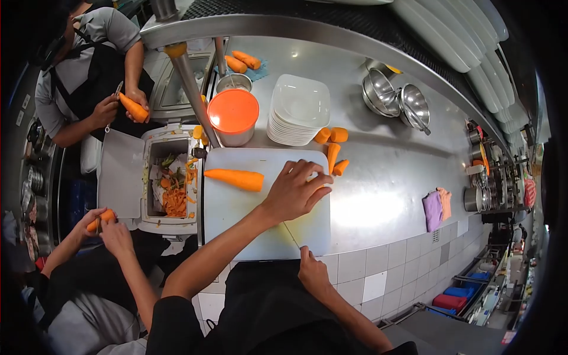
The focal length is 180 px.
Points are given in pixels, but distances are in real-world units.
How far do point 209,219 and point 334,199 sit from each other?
1.369ft

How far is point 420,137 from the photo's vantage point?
29.02 inches

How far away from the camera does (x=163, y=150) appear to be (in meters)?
1.047

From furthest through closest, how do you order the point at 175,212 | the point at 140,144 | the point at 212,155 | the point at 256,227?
the point at 175,212 → the point at 140,144 → the point at 212,155 → the point at 256,227

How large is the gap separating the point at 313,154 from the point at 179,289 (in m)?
0.540

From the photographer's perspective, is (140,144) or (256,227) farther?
(140,144)

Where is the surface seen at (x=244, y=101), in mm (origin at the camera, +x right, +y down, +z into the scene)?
(-91, -221, 447)

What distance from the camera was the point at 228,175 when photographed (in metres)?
0.492

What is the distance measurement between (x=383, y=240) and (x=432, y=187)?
1.502 feet

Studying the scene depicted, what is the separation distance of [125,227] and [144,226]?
1.037 feet

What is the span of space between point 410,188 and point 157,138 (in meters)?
1.204

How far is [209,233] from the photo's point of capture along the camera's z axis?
1.649 ft

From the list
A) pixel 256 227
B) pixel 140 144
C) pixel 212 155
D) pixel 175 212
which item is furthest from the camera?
pixel 175 212

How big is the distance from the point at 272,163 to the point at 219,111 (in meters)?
0.230

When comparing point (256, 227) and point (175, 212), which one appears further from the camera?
point (175, 212)

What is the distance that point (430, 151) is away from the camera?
74.4 cm

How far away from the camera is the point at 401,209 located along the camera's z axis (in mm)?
657

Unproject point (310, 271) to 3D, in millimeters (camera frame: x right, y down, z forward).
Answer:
(79, 214, 405)

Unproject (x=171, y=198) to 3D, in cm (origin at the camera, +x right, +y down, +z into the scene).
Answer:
(-53.9, 7.2, 80.5)

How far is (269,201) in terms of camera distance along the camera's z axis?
0.351 metres

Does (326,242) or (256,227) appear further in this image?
(326,242)

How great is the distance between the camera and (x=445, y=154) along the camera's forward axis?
0.757 meters

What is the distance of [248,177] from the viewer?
50.7 cm
